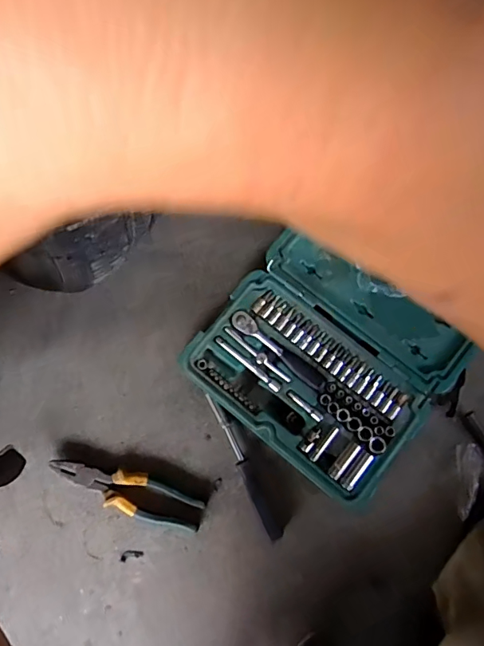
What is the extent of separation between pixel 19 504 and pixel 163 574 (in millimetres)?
198

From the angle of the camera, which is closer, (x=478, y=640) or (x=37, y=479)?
(x=478, y=640)

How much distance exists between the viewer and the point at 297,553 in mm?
593

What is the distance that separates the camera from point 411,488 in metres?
0.601

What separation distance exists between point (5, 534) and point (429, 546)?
0.517 metres

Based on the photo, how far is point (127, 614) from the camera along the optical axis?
57.6cm

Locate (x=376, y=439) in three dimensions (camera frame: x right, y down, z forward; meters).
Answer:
(0.164, 0.141, 0.579)

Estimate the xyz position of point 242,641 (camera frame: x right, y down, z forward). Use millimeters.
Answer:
(1, 381, 571)

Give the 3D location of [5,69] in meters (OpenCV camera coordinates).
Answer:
(-0.250, -0.267, 0.502)

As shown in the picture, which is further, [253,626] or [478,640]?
[253,626]

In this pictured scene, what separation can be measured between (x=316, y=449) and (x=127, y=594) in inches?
11.34

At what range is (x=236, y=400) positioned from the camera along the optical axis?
0.591 metres

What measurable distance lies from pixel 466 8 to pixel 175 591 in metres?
0.947

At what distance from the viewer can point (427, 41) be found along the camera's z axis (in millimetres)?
798

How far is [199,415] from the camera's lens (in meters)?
0.624

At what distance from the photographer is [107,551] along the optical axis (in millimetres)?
587

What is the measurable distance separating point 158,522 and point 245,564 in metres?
0.118

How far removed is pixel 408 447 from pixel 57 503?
44.7 cm

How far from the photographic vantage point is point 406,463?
60.7 centimetres

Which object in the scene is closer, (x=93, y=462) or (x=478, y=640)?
(x=478, y=640)

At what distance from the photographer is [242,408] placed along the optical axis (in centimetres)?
59.0
